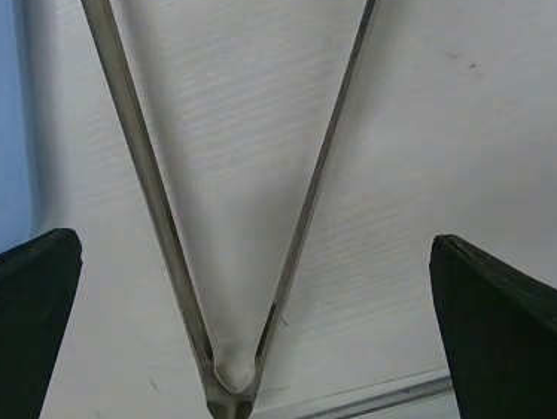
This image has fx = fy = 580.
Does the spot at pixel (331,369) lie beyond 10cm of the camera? yes
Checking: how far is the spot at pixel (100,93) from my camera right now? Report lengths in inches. 9.2in
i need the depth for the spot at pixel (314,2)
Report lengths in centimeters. 21.3cm
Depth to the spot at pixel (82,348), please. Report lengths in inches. 10.8in
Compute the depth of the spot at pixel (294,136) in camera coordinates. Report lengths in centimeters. 23.0cm
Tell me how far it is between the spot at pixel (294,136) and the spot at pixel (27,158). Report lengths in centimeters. 11.1cm
